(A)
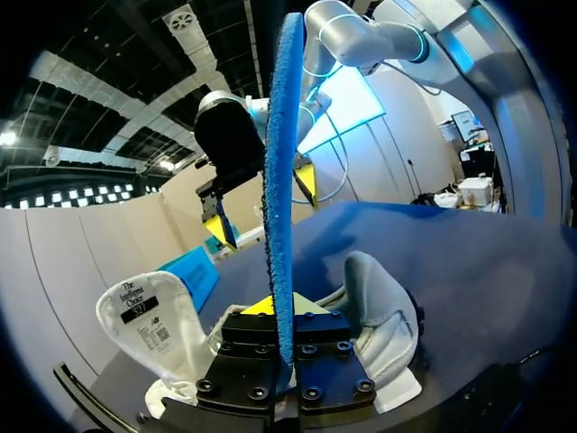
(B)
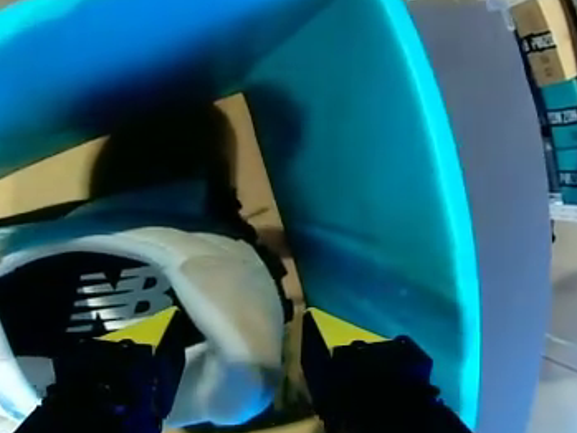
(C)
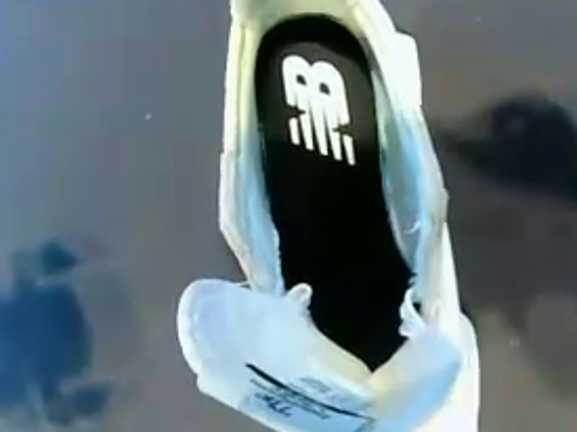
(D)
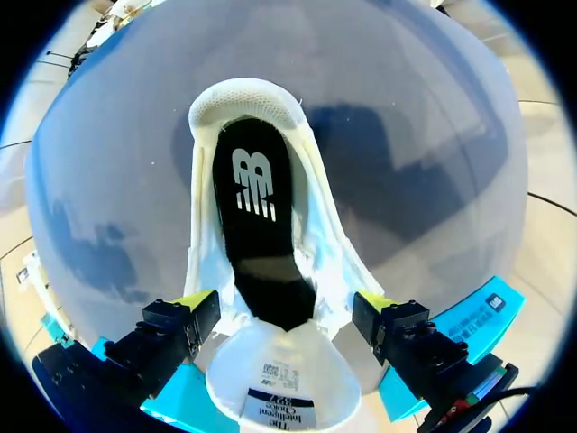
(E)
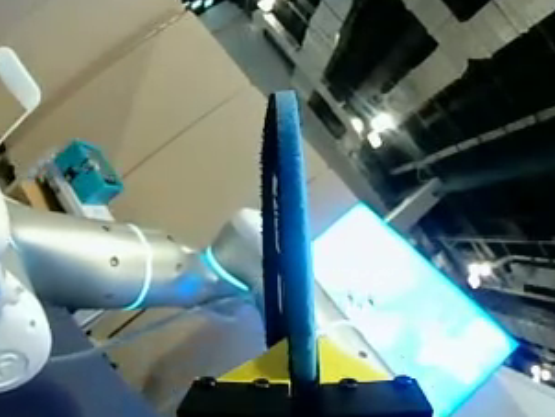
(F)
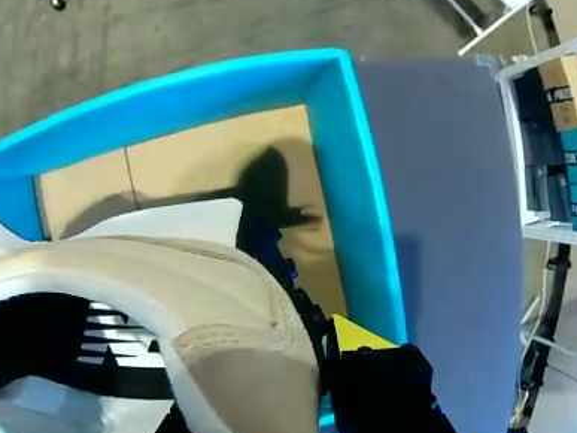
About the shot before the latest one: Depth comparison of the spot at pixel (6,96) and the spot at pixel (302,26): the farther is the spot at pixel (302,26).
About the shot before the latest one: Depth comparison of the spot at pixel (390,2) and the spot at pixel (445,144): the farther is the spot at pixel (445,144).
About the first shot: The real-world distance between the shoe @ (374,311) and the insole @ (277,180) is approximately 9 centimeters.
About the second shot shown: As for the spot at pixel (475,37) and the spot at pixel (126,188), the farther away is the spot at pixel (475,37).
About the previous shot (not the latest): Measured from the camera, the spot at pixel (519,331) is 675 centimeters away.
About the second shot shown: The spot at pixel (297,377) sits 22 centimeters from the camera.
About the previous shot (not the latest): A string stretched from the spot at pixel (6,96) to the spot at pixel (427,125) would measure 590 centimeters.
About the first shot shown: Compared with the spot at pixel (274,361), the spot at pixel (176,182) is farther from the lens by 234 centimeters.
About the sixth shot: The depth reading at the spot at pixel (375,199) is 22 centimeters.
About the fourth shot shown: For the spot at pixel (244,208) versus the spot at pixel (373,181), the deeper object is the spot at pixel (373,181).
